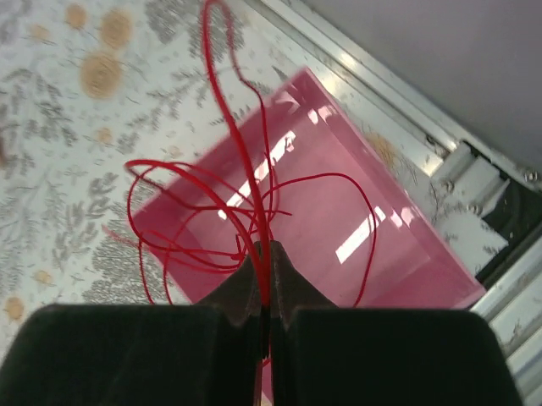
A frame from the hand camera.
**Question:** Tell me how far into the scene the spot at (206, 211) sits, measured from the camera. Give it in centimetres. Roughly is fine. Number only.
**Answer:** 28

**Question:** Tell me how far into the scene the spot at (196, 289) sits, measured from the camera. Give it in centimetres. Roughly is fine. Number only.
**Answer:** 23

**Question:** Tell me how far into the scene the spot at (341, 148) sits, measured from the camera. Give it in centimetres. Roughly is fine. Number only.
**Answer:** 26

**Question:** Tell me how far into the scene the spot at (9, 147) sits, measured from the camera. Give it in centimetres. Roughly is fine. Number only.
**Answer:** 30

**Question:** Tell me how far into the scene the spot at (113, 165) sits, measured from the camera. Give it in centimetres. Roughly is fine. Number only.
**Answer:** 29

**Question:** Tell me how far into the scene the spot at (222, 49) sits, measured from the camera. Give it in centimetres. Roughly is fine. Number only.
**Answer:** 27

